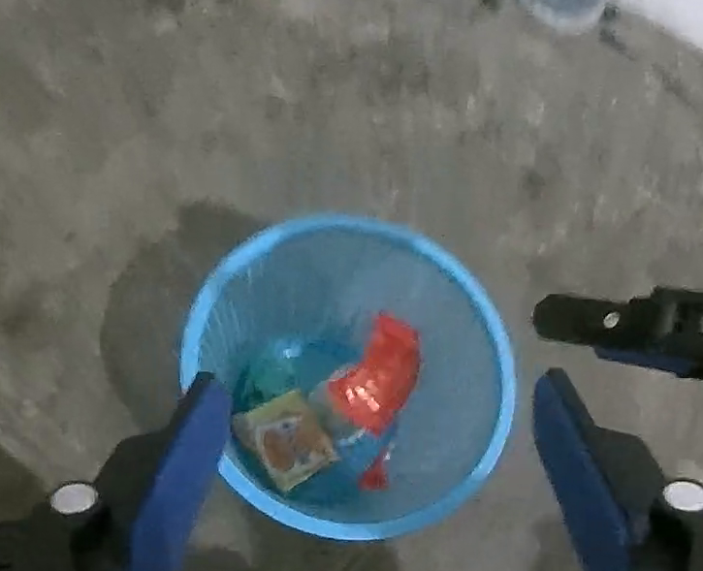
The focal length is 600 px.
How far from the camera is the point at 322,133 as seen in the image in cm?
78.4

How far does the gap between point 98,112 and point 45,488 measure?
1.554 feet

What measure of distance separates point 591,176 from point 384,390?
552 mm

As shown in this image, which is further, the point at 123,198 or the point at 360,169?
the point at 360,169

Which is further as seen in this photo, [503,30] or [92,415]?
[503,30]

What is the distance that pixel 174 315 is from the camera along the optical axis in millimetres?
636

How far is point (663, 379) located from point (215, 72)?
76.7 cm

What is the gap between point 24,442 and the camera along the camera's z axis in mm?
538

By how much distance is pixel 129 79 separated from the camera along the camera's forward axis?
75.0cm

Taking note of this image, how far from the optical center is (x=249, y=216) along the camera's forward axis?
70.7 centimetres

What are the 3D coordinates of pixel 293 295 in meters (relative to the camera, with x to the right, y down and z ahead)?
(-0.053, 0.009, 0.545)

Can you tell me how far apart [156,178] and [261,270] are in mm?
301

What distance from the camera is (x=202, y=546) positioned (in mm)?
544

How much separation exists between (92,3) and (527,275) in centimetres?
76.8

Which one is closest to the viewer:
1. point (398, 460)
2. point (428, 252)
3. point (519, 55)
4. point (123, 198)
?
point (428, 252)

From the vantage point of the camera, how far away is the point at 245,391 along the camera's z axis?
598mm

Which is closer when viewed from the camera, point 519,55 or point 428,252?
point 428,252

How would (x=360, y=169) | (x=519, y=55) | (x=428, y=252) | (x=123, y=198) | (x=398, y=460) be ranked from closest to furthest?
(x=428, y=252)
(x=398, y=460)
(x=123, y=198)
(x=360, y=169)
(x=519, y=55)

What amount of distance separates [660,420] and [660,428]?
0.037 ft

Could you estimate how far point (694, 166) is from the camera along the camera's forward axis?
96.9 centimetres

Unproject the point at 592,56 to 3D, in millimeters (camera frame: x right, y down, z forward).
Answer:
(465, -437, 1024)

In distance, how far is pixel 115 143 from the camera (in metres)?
0.706

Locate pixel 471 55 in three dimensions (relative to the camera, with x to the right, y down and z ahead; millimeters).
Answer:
(199, -381, 928)
